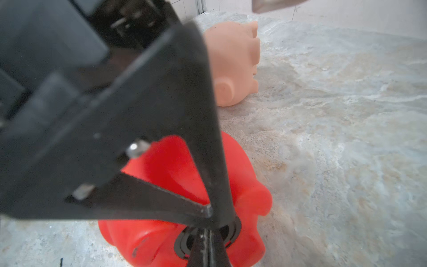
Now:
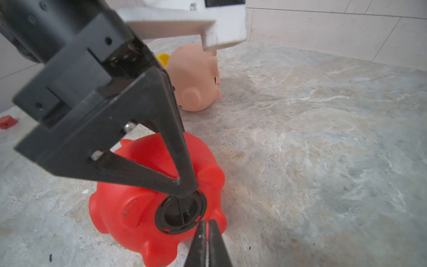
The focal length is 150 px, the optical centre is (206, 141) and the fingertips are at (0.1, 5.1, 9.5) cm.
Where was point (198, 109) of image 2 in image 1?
[229, 104]
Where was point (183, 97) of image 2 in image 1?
[214, 89]
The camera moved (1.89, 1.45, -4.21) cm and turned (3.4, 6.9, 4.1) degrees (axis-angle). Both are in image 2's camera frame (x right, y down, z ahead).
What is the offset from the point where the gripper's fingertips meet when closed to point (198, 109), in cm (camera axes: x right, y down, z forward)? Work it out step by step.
Same point in image 1: (229, 104)
Lens distortion: small
With the camera's turn undone = (229, 104) rotated by (-3.4, -6.9, -4.1) degrees = (208, 113)
Shift in x = 208 - 198 = 10 px
Pixels from centre = 208 - 206 = 2 px
Depth = (focal length * move right - pixels from centre * move ahead) / shift = (150 * 1.89 - 2 * (-4.21)) / 10 = (283.5 - (-8.42)) / 10 = 291.92 / 10 = 29.2 cm
Right of the camera ≈ -1.7 cm
Down from the camera ≈ -5.8 cm
Offset = (right, down, depth) - fingertips = (-1.7, -5.8, 29.2) - (0.1, 5.1, 9.5) = (-1.8, -10.9, 19.7) cm
Between the fingers? no
